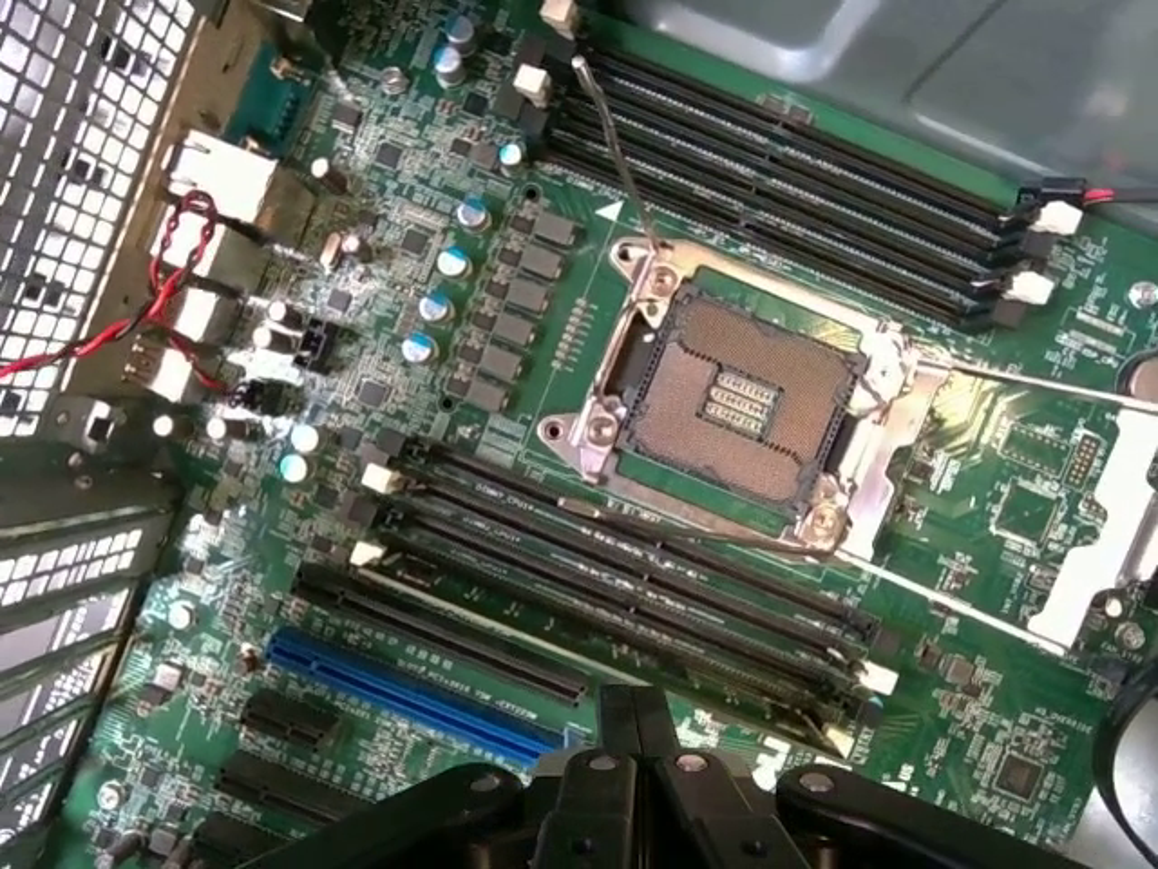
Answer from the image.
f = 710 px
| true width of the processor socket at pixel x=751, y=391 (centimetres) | 8.7 |
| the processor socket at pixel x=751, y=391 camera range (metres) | 0.209 |
